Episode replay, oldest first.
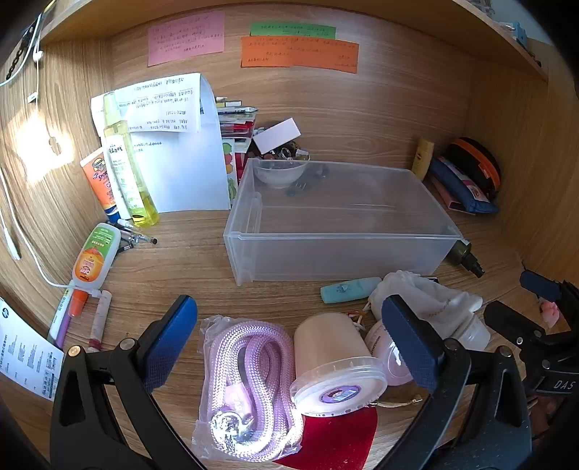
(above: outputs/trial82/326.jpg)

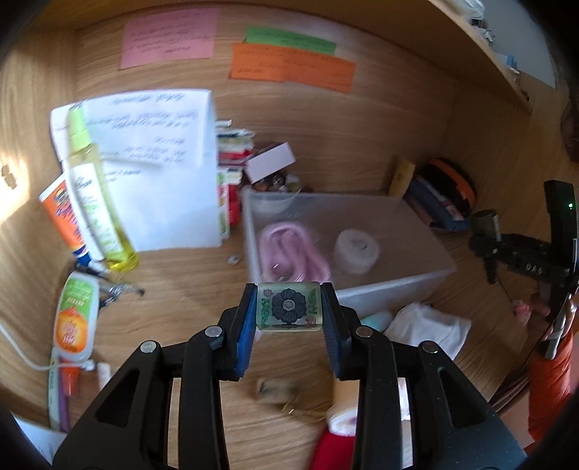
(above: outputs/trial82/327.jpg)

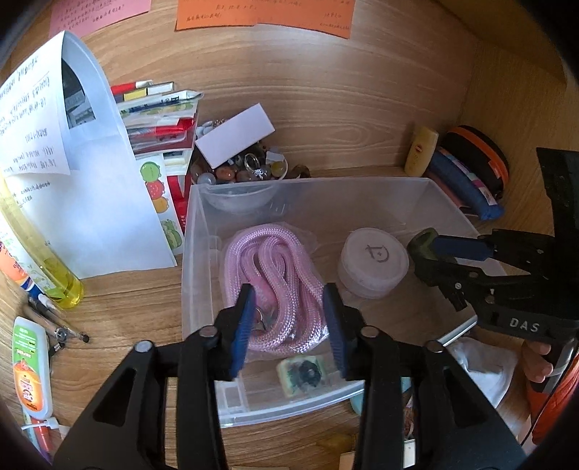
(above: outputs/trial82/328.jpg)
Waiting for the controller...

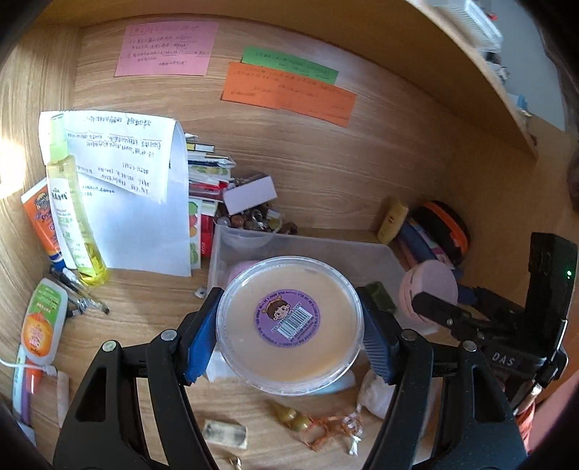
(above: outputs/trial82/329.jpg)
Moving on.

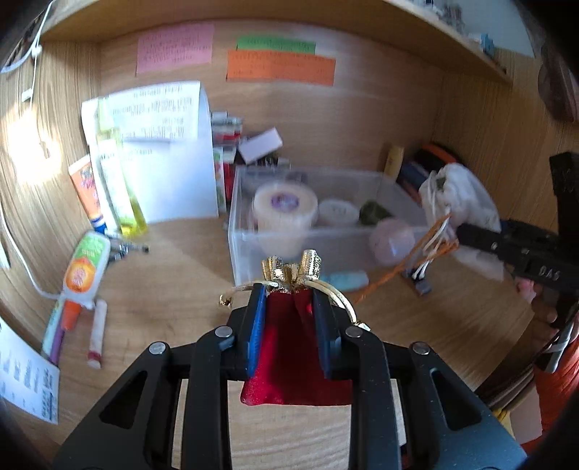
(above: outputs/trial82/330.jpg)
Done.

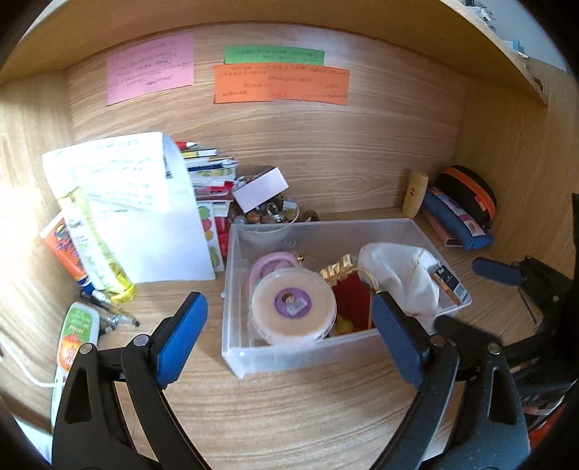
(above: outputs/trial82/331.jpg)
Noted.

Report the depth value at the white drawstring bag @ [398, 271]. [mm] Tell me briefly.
Looks like 198 mm.
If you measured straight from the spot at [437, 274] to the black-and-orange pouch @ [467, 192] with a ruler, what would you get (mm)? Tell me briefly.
Looks like 275 mm.
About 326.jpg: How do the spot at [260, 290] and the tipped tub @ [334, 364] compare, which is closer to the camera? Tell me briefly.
The tipped tub @ [334, 364] is closest.
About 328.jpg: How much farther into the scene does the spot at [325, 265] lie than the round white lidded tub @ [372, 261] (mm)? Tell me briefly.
Close to 32 mm.
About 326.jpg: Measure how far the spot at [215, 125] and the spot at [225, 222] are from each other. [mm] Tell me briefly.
My estimate is 139 mm.
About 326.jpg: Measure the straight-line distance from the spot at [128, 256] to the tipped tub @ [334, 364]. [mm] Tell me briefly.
~299 mm
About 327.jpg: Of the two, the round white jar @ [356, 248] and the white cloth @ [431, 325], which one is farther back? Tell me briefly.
The round white jar is further away.
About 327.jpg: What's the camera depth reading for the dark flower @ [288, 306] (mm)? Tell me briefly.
105 mm or so.
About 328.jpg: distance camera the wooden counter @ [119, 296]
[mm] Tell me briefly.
164 mm from the camera.
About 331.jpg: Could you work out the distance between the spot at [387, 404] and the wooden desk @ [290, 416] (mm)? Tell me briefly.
I get 99 mm.
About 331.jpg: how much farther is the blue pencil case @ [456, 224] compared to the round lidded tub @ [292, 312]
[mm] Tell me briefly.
By about 168 mm.
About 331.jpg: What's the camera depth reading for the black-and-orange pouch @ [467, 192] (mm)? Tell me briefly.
Its depth is about 332 mm.
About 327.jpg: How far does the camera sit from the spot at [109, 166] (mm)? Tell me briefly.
I'd estimate 182 mm.
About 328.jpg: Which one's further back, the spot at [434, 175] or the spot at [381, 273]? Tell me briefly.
I'd go with the spot at [434, 175].
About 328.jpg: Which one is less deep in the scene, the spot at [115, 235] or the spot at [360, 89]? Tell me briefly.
That would be the spot at [115, 235].
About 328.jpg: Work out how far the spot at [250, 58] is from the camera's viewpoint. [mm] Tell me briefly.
The spot at [250, 58] sits about 190 mm away.
